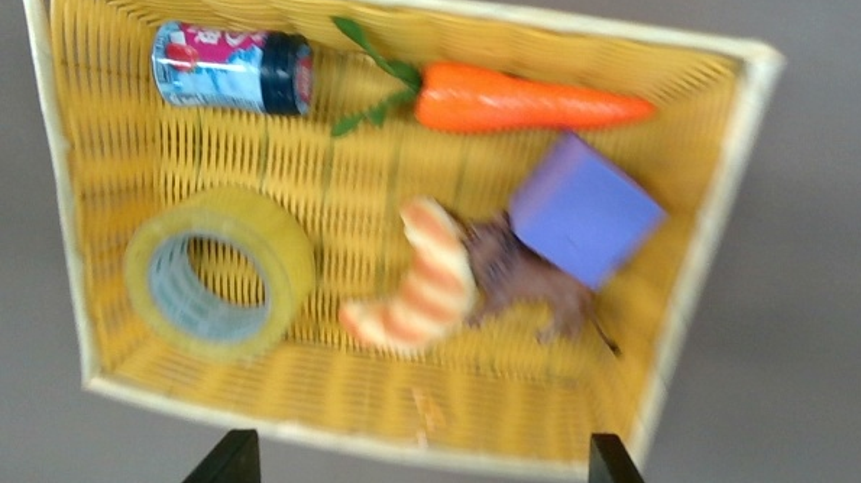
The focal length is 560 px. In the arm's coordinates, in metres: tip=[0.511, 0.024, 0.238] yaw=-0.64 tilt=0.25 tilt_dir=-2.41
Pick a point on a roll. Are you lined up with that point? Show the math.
Roll: at (204, 326)
Going straight down, the gripper lands at: (464, 208)
Error right in the picture: about -0.178 m
Error up in the picture: about -0.074 m
Picture right, in the arm's axes = (cos(yaw), sin(yaw)) = (cos(-0.64), sin(-0.64)) = (0.802, -0.597)
Picture up, in the arm's axes = (-sin(yaw), cos(yaw)) = (0.597, 0.802)
Move = error right * picture right + error up * picture up = -0.178 * (0.802, -0.597) + (-0.074) * (0.597, 0.802) = (-0.187, 0.047) m
Goal = tip + move = (0.511, 0.024) + (-0.187, 0.047) = (0.324, 0.071) m
Length of the move = sqrt((-0.187)^2 + 0.047^2) = 0.193 m
Lined up (within 0.02 m)? 0.193 >= 0.02, so no
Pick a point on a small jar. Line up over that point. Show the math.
Small jar: at (258, 73)
Going straight down, the gripper lands at: (464, 208)
Error right in the picture: about -0.110 m
Error up in the picture: about 0.094 m
Picture right, in the arm's axes = (cos(yaw), sin(yaw)) = (cos(-0.64), sin(-0.64)) = (0.802, -0.597)
Picture up, in the arm's axes = (-sin(yaw), cos(yaw)) = (0.597, 0.802)
Move = error right * picture right + error up * picture up = -0.110 * (0.802, -0.597) + 0.094 * (0.597, 0.802) = (-0.032, 0.141) m
Goal = tip + move = (0.511, 0.024) + (-0.032, 0.141) = (0.479, 0.165) m
Length of the move = sqrt((-0.032)^2 + 0.141^2) = 0.145 m
Lined up before moving (within 0.02 m)? 0.145 >= 0.02, so no
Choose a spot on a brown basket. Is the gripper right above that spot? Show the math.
Brown basket: at (499, 402)
Going straight down, the gripper lands at: (464, 208)
Error right in the picture: about 0.027 m
Error up in the picture: about -0.143 m
Picture right, in the arm's axes = (cos(yaw), sin(yaw)) = (cos(-0.64), sin(-0.64)) = (0.802, -0.597)
Picture up, in the arm's axes = (-sin(yaw), cos(yaw)) = (0.597, 0.802)
Move = error right * picture right + error up * picture up = 0.027 * (0.802, -0.597) + (-0.143) * (0.597, 0.802) = (-0.064, -0.131) m
Goal = tip + move = (0.511, 0.024) + (-0.064, -0.131) = (0.447, -0.107) m
Length of the move = sqrt((-0.064)^2 + (-0.131)^2) = 0.146 m
Lined up (within 0.02 m)? 0.146 >= 0.02, so no
